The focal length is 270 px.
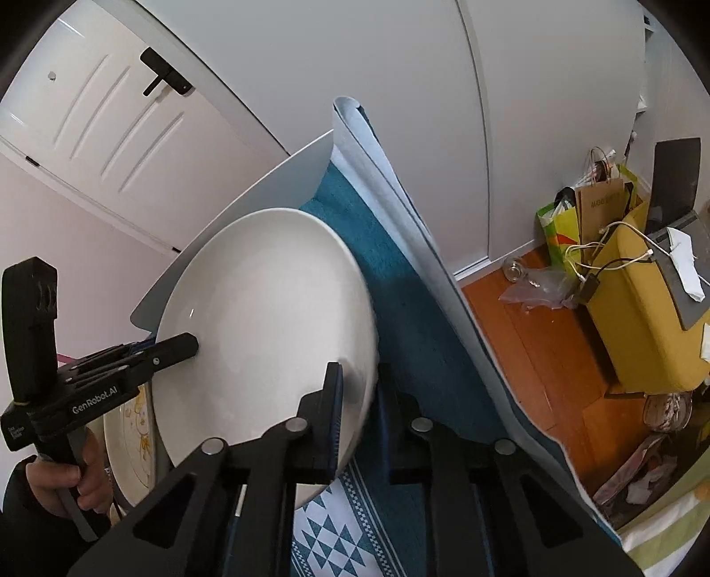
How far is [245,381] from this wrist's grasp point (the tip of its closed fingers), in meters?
0.077

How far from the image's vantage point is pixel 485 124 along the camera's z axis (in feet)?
1.130

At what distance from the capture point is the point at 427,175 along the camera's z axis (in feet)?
1.403

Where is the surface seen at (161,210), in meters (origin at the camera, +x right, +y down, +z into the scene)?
(-0.887, -0.419, 0.982)

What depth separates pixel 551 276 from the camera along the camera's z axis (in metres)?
0.688

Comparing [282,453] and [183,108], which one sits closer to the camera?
[282,453]

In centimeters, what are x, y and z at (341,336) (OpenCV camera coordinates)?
(-0.6, 1.8, 14.0)

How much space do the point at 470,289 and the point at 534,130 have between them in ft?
1.934

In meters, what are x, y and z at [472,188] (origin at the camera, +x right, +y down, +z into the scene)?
(0.237, -0.224, 0.476)

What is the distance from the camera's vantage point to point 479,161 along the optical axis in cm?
41.4

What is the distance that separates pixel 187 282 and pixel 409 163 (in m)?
0.373

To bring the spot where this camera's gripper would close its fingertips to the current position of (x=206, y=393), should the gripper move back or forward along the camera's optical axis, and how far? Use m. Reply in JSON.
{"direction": "forward", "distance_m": 0.030}

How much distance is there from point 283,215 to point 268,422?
12.4cm

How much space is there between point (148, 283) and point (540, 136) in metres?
1.485

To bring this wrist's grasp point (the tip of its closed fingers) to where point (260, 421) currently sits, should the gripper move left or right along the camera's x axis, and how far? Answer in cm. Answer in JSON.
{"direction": "left", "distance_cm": 5.7}

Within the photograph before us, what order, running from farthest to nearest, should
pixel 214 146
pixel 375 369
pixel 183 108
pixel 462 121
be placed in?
1. pixel 214 146
2. pixel 183 108
3. pixel 462 121
4. pixel 375 369

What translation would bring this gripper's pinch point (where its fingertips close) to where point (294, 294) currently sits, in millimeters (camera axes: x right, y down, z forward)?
(-36, -41, 28)

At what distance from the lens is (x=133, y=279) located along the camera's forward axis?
92.3cm

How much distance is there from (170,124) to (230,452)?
1130 millimetres

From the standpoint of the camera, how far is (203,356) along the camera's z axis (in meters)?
0.173

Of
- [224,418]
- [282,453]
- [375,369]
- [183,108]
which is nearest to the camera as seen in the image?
[282,453]

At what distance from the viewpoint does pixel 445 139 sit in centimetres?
36.6

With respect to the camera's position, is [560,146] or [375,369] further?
[560,146]

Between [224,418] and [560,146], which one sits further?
[560,146]

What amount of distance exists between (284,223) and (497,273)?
2.842 ft

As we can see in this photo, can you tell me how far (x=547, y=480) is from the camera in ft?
0.154

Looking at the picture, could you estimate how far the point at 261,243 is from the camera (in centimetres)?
16.7
